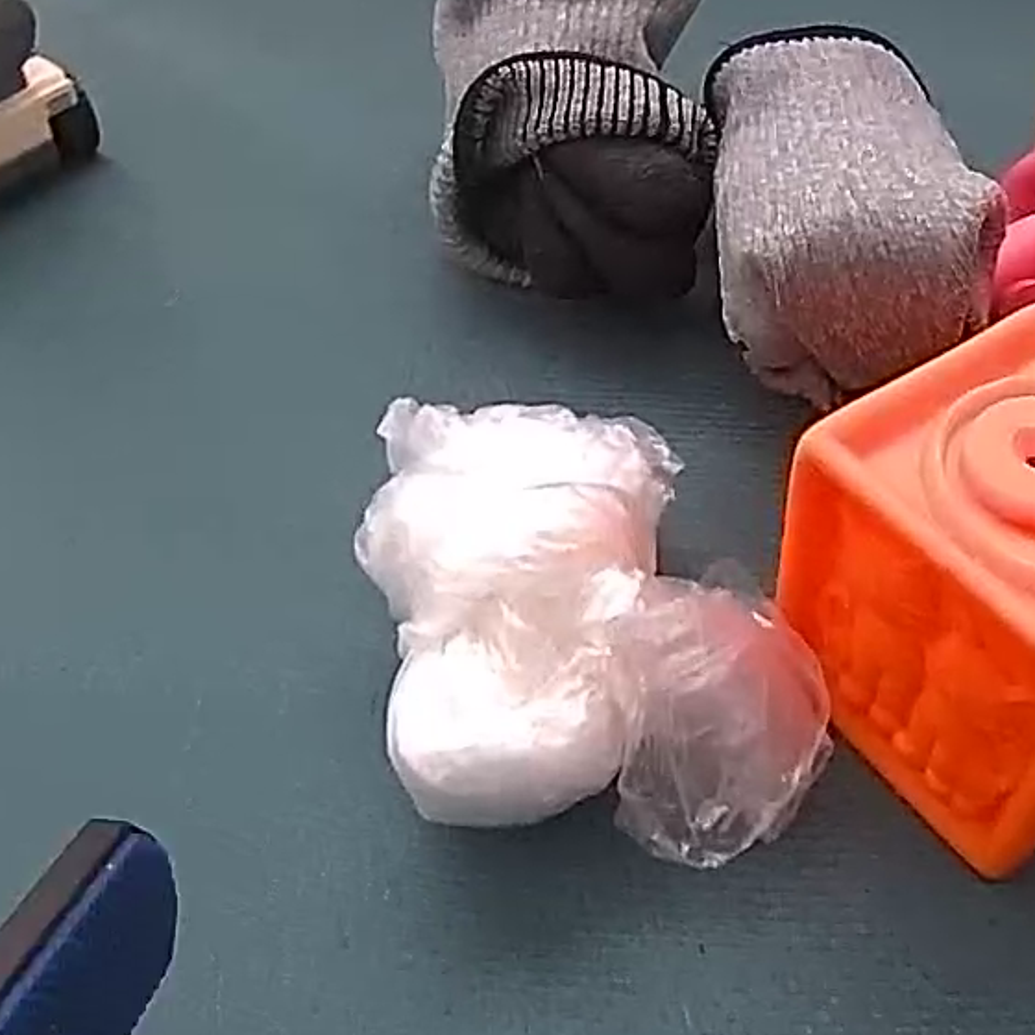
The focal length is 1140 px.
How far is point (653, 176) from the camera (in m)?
0.214
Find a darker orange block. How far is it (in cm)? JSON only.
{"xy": [1024, 546], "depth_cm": 13.7}
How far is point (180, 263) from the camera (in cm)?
26.4
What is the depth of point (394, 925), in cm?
15.4
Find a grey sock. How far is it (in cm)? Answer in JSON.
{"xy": [860, 237], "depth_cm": 17.7}
